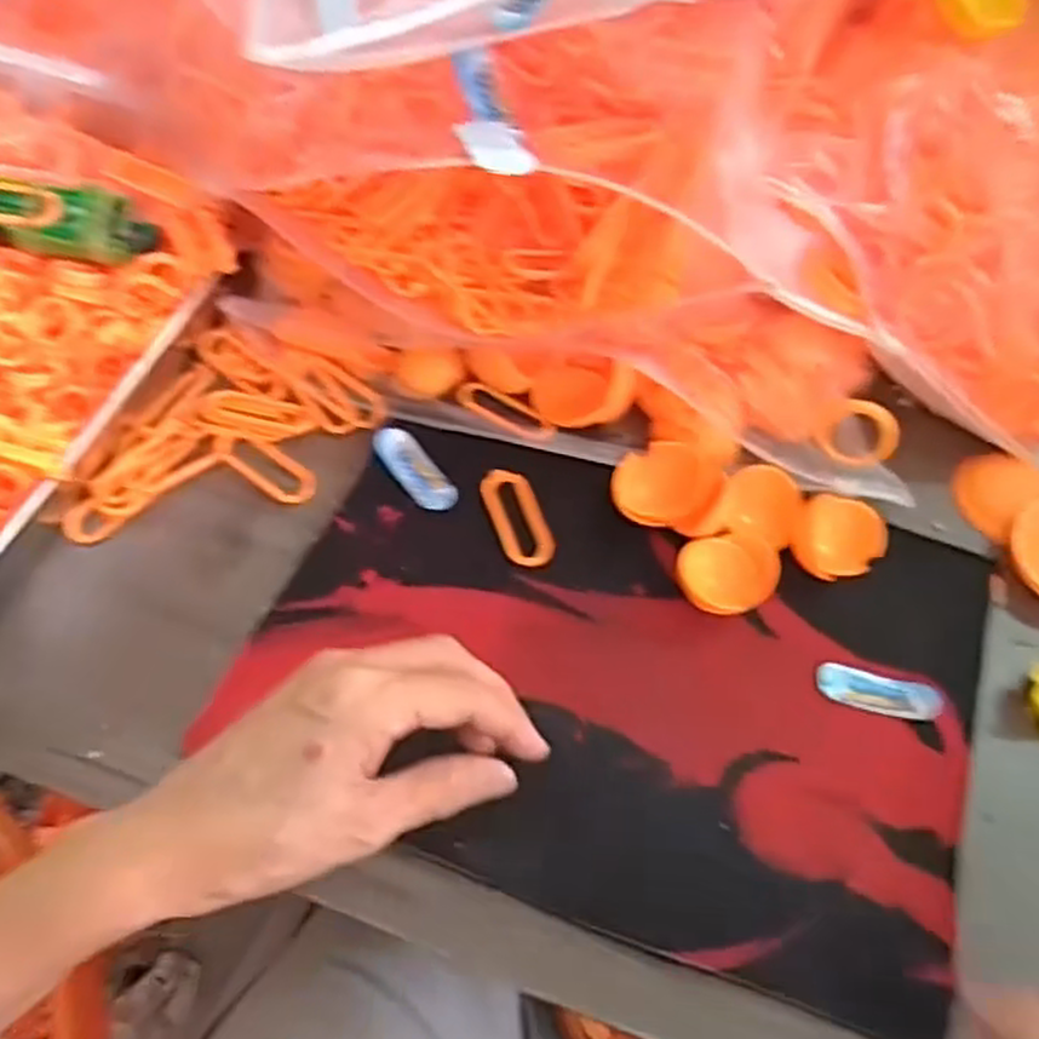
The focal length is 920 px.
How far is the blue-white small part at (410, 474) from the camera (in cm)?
47.0
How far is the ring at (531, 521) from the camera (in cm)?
45.9
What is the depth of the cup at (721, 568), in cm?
43.0
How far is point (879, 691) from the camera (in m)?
0.417
